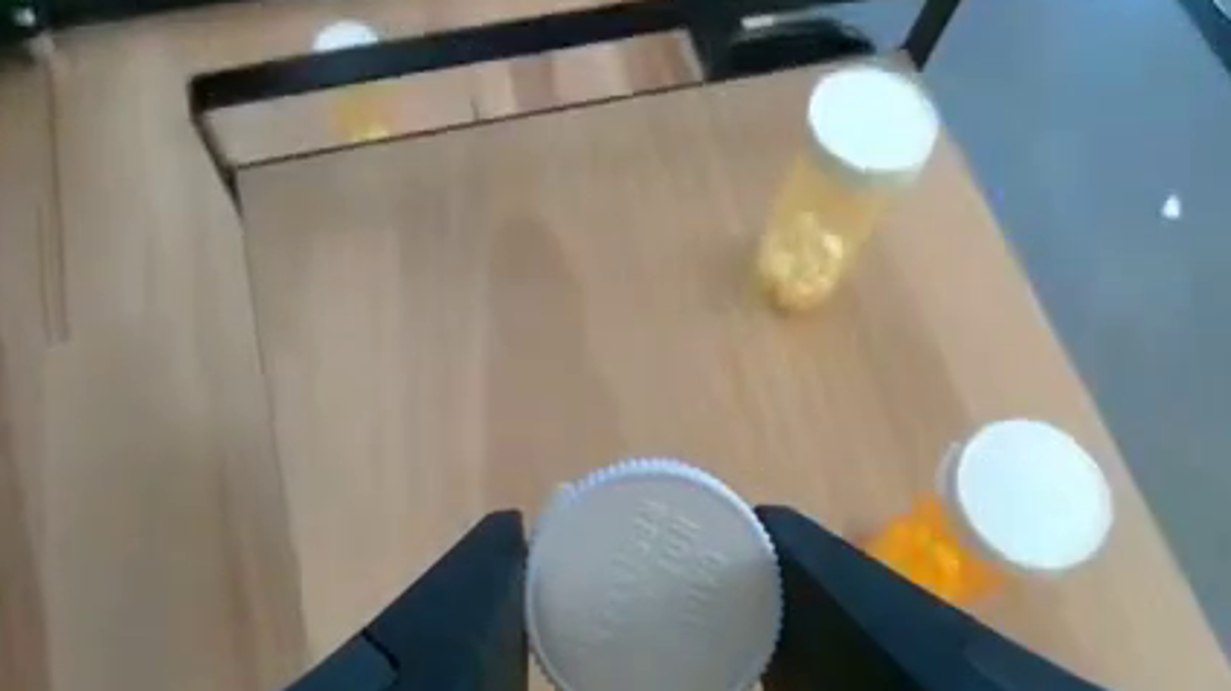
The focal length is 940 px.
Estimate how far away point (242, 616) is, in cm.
34.9
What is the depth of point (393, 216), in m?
0.25
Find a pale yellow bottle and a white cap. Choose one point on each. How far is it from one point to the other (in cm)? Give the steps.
Pale yellow bottle: pixel (872, 123), depth: about 18.9 cm
White cap: pixel (651, 561), depth: about 9.1 cm
Offset across the image: about 8.9 cm
Depth offset = 18.9 - 9.1 = 9.8 cm
Distance = sqrt(offset across the image^2 + depth offset^2) = sqrt(8.9^2 + 9.8^2) = 13.2 cm
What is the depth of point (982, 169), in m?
1.54
